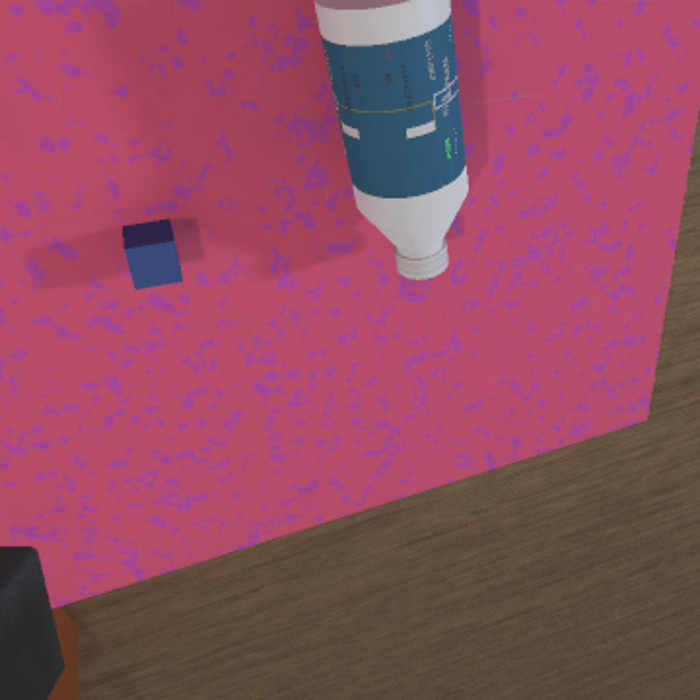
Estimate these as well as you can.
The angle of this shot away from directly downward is 40 degrees.
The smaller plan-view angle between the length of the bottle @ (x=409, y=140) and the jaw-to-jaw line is 82 degrees.
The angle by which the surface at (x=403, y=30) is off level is 1 degree.
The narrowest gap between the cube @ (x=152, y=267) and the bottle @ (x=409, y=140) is 9.6 centimeters.
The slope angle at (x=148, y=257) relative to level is 1 degree.
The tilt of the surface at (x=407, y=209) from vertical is 69 degrees.
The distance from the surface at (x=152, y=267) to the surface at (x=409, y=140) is 14.8 centimeters.
